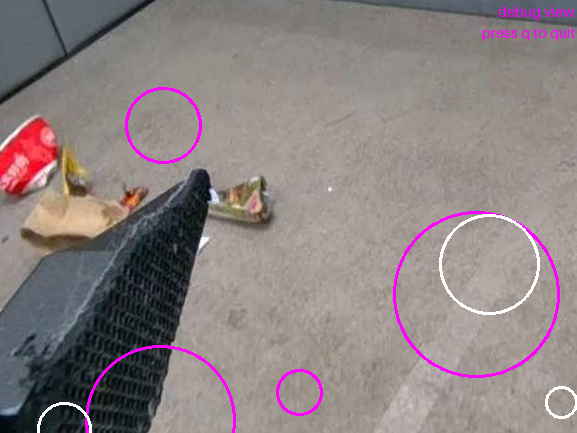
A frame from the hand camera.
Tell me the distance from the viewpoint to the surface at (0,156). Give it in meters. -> ~1.323 metres
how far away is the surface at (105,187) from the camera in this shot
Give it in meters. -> ~1.265 metres
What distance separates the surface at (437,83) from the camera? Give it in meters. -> ~1.132 metres
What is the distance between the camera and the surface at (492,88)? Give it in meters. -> ~1.060 metres
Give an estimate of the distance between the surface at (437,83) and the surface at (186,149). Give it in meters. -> ~0.488 metres
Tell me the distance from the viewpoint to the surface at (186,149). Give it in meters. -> ~1.266 metres
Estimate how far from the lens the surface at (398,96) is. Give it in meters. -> ~1.142 metres
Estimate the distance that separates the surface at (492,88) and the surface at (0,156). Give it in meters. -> ~0.930 metres
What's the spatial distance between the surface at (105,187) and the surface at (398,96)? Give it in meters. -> ~0.559 metres
